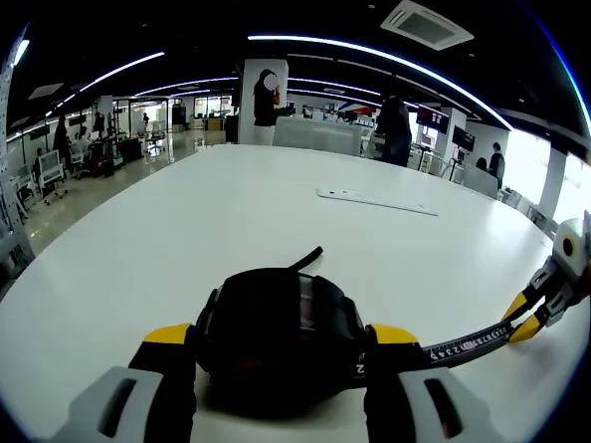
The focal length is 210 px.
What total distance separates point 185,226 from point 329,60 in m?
5.56

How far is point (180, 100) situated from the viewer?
16.086 ft

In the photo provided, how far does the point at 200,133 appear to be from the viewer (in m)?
5.03

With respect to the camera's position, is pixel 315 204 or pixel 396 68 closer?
pixel 315 204

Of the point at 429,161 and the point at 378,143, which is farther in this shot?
the point at 429,161

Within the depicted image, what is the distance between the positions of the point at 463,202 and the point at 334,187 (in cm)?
55.6

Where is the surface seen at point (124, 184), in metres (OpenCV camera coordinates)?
(-2.400, -0.561, 2.208)

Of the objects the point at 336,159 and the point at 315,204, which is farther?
the point at 336,159

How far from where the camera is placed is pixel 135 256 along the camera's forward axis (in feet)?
0.63

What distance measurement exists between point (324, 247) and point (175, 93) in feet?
23.12

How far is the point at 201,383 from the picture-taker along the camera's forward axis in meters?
0.10

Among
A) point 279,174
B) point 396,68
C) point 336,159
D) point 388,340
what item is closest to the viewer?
point 388,340

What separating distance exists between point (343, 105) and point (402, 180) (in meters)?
5.92

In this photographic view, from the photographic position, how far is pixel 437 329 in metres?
0.15

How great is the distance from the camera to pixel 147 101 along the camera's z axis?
165.55 inches

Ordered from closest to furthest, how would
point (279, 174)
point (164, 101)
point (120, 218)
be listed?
point (120, 218), point (279, 174), point (164, 101)

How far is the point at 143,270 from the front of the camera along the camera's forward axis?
0.577 feet

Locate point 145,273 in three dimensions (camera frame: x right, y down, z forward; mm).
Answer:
(-156, 52, 173)

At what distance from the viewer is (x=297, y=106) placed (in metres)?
5.63

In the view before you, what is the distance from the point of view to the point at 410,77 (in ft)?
12.32

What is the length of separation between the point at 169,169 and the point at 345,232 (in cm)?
50.9

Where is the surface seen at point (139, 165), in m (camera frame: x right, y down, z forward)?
(-2.925, -1.103, 3.067)

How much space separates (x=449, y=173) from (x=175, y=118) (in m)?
7.36
